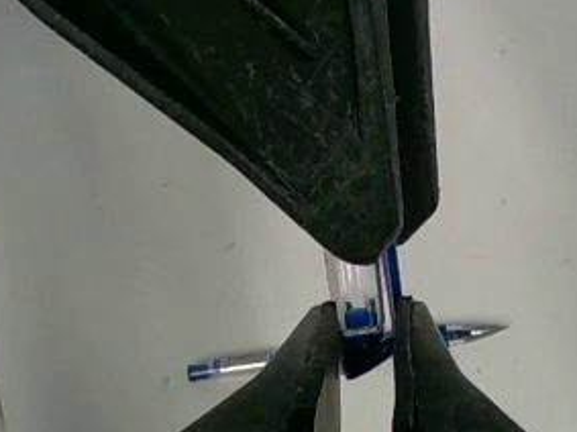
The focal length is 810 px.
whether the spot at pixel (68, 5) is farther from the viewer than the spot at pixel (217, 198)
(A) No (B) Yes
(A)
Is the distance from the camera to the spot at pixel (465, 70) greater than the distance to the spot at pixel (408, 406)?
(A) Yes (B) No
(A)
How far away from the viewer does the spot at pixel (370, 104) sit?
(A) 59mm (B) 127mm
(B)
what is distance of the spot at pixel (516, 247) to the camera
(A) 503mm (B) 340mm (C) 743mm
(B)
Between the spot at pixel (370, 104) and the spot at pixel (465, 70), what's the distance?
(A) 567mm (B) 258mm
(B)
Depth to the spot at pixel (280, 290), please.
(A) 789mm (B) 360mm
(B)
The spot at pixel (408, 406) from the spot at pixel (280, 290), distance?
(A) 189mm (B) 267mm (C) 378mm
(B)
